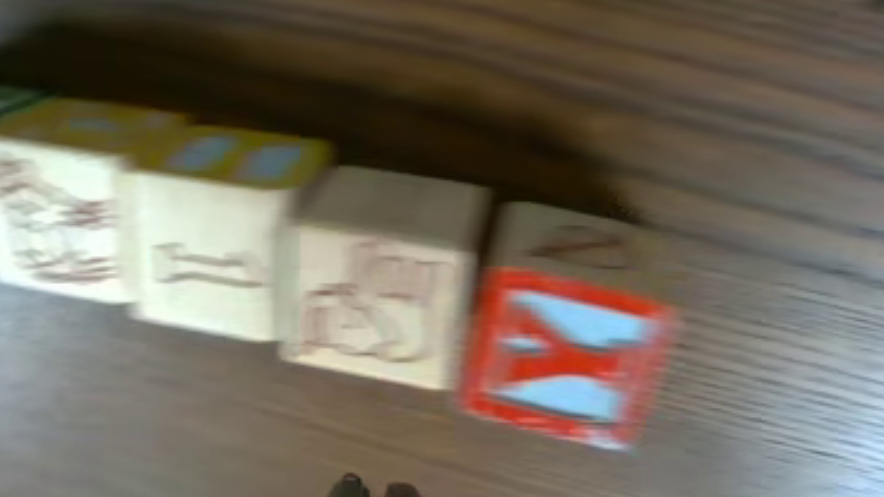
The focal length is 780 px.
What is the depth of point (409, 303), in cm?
13.3
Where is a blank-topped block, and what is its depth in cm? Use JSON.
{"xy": [385, 229], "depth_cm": 13.2}
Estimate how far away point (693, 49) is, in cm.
13.5
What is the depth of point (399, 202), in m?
0.141
